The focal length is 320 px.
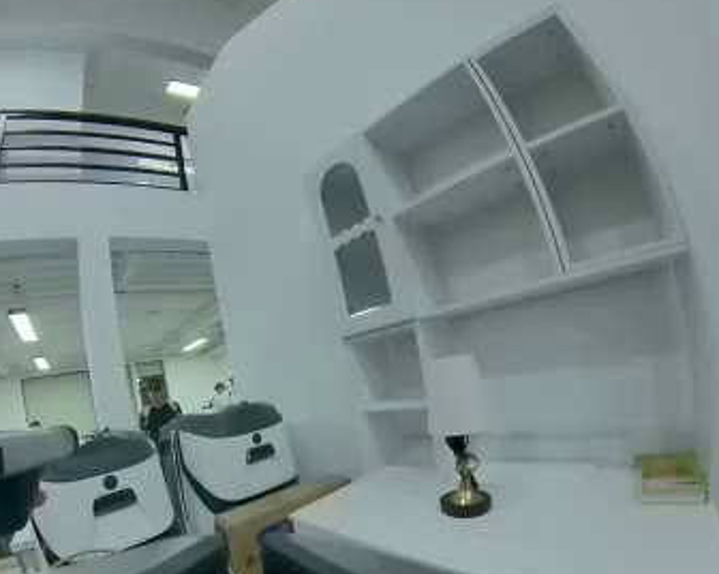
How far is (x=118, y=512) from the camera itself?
704 millimetres

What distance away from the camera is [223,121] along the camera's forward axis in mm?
2267

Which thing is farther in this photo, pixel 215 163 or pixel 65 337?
pixel 65 337

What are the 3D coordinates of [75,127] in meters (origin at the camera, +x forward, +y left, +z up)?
(2.130, 2.293, 1.627)

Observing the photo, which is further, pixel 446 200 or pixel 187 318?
pixel 187 318

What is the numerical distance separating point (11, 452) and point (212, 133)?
2.77 meters

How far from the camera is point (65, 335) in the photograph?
308.6cm

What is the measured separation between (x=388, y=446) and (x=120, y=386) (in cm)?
162.6

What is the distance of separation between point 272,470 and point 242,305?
1.11 m

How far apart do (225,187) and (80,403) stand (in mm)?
3766

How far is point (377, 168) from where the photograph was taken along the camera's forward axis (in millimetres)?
1128

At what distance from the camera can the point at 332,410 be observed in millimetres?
1479

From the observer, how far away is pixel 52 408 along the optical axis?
2.85 m

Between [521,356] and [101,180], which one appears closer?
[521,356]

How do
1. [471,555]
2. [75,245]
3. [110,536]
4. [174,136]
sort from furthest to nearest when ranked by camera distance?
[174,136] > [75,245] > [110,536] > [471,555]

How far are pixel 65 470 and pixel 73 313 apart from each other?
137.95 inches

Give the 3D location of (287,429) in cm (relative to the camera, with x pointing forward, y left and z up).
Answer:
(166.2, 36.6, -78.6)

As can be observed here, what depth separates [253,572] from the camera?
83.5 centimetres

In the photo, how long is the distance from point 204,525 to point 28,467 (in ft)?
4.47

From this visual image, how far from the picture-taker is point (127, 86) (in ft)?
9.26

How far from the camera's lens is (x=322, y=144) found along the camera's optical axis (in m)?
1.59

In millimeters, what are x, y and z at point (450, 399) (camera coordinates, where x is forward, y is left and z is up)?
(741, -217, -243)

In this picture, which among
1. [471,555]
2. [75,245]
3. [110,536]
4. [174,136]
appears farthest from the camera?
[174,136]
